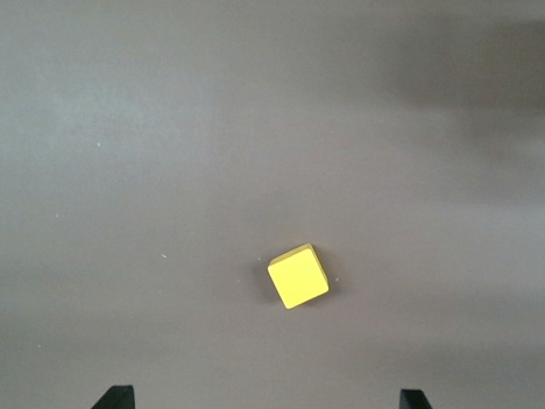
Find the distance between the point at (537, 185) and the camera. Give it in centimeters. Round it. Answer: Around 48 centimeters.
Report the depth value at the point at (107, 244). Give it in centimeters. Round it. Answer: Around 52 centimeters.
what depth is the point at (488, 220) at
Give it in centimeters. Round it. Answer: Around 49 centimeters.
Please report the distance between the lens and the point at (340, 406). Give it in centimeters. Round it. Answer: Around 51 centimeters.
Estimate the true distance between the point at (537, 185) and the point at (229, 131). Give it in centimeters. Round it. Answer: Around 34 centimeters.
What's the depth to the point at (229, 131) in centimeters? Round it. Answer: Around 51 centimeters.
